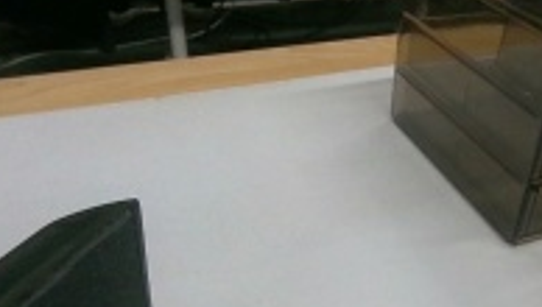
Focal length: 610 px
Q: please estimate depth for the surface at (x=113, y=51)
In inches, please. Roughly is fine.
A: Roughly 68 inches.
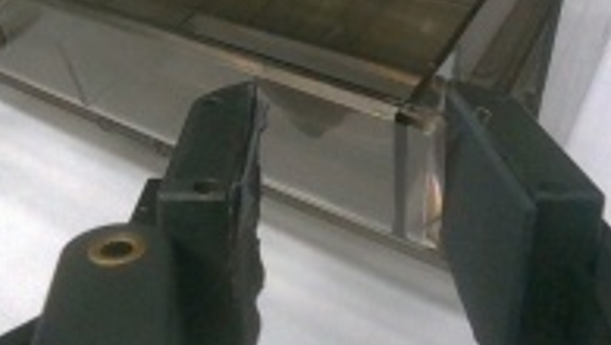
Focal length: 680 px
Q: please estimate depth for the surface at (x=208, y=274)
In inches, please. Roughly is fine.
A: Roughly 3 inches.
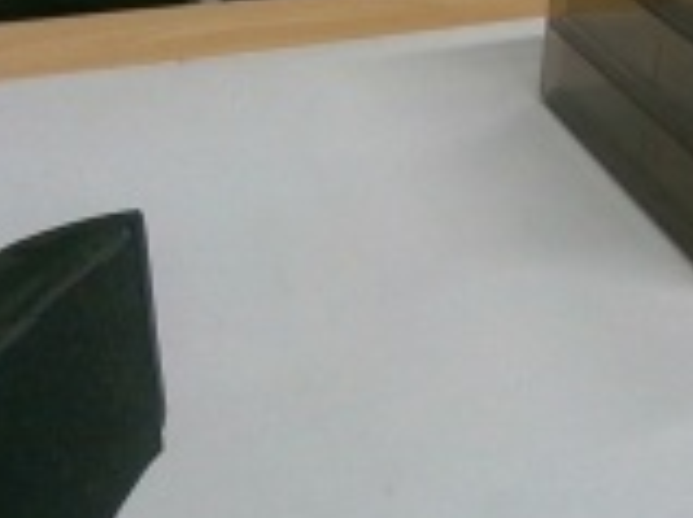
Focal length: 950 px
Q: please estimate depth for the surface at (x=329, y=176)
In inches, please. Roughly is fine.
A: Roughly 13 inches.
